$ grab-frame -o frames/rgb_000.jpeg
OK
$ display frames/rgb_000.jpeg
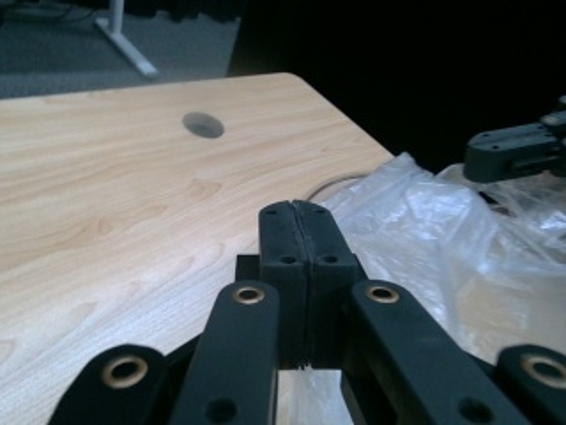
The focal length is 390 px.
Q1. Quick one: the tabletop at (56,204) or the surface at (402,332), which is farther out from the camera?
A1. The tabletop at (56,204).

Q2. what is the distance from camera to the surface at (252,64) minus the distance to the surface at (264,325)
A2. 1.345 m.

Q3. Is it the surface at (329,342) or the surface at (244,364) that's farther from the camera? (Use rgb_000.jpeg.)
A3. The surface at (329,342).

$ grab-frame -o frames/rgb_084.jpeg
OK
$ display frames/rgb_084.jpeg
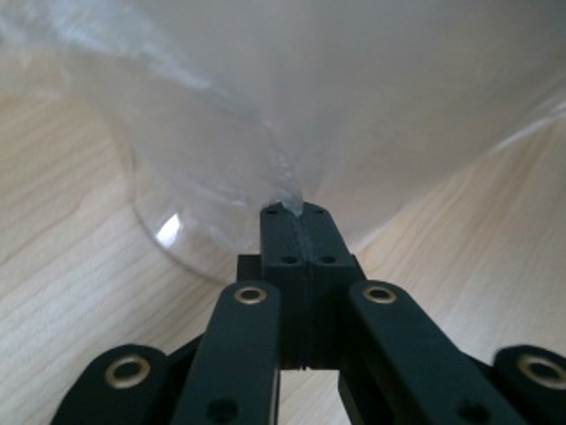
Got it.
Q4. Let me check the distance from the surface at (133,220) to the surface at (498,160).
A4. 0.243 m.

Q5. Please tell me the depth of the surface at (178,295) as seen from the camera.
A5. 0.177 m.

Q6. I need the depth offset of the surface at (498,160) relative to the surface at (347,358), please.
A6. 0.198 m.

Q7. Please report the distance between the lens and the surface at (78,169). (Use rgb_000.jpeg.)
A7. 0.325 m.

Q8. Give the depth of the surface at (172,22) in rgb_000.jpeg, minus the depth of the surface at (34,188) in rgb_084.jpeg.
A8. 1.960 m.

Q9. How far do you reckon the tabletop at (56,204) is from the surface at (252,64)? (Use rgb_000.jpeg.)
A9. 1.242 m.

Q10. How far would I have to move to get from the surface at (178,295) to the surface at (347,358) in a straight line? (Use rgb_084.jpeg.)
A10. 0.117 m.

